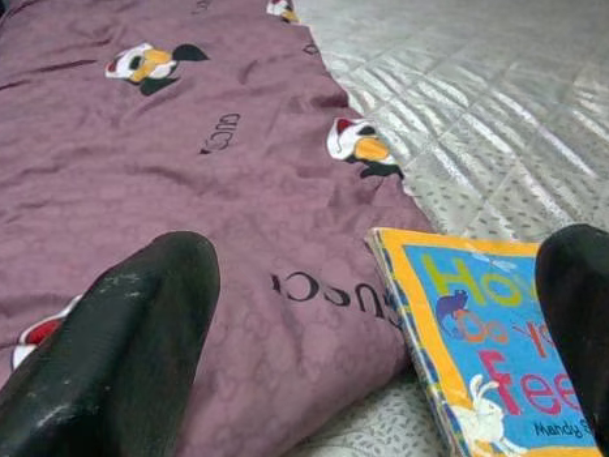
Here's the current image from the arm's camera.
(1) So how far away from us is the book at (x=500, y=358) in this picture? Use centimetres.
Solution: 30.9 centimetres
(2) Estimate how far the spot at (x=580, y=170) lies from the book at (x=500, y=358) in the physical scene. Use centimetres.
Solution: 33.0 centimetres
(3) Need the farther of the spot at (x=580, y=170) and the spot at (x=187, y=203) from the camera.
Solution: The spot at (x=580, y=170)
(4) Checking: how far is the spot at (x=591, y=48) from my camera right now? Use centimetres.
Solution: 88.5 centimetres
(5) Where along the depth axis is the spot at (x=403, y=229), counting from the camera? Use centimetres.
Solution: 42.4 centimetres
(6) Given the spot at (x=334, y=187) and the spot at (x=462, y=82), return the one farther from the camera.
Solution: The spot at (x=462, y=82)
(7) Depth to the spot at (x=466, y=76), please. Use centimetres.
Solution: 75.7 centimetres
